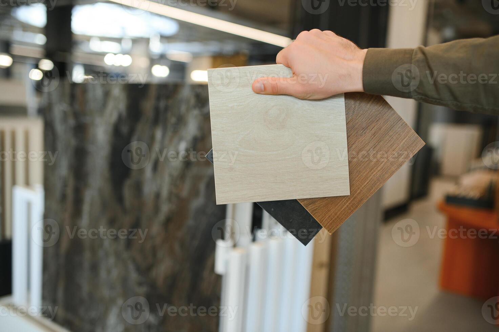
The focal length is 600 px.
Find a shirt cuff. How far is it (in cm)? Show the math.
Pixel: (388, 71)
Endpoints: (362, 70), (418, 77)
Apparent size = √((418 − 362)² + (77 − 70)²) = 56 px
Actual size ≈ 7.9 cm
Depth = focal length × actual size / apparent size = 600 × 7.9 / 56 = 84.6 cm
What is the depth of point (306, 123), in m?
0.88
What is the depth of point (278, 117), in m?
0.87
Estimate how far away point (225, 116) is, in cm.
86.0
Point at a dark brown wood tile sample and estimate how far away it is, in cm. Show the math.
Pixel: (367, 156)
Endpoints: (328, 231), (391, 106)
Apparent size = √((391 − 328)² + (231 − 106)²) = 140 px
Actual size ≈ 20.7 cm
Depth = focal length × actual size / apparent size = 600 × 20.7 / 140 = 88.7 cm
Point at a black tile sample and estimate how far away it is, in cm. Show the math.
Pixel: (290, 215)
Endpoints: (206, 154), (315, 234)
Apparent size = √((315 − 206)² + (234 − 154)²) = 135 px
Actual size ≈ 20.0 cm
Depth = focal length × actual size / apparent size = 600 × 20.0 / 135 = 88.9 cm
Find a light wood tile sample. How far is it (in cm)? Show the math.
Pixel: (274, 141)
Endpoints: (210, 100), (349, 186)
Apparent size = √((349 − 210)² + (186 − 100)²) = 163 px
Actual size ≈ 23.7 cm
Depth = focal length × actual size / apparent size = 600 × 23.7 / 163 = 87.2 cm
